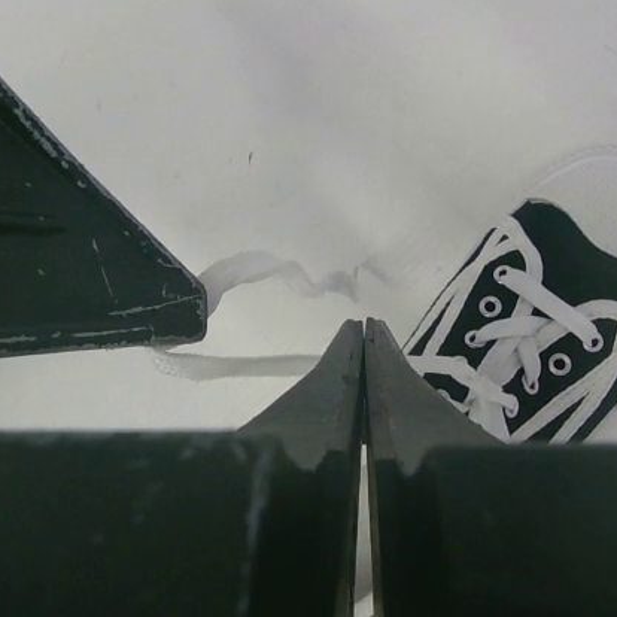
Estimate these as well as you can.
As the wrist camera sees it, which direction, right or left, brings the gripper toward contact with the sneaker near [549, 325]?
Right
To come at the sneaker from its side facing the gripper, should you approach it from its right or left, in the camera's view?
Left
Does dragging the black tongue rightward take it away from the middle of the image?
Yes
